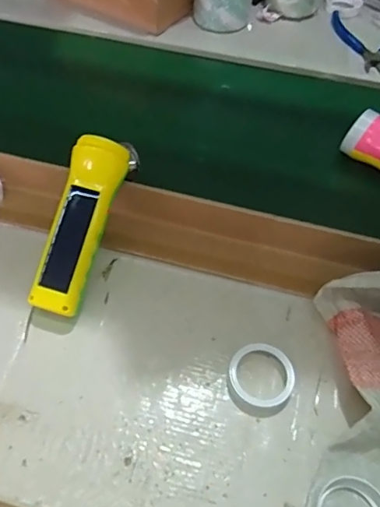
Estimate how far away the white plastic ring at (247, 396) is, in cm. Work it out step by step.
Edges: (227, 377), (295, 377)
True size ≈ 5.6 cm
Size in pixels = 295 − 227 = 68 px
Focal length ≈ 480 px
Depth = focal length × true size ÷ size in pixels = 480 × 5.6 ÷ 68 = 39.5 cm
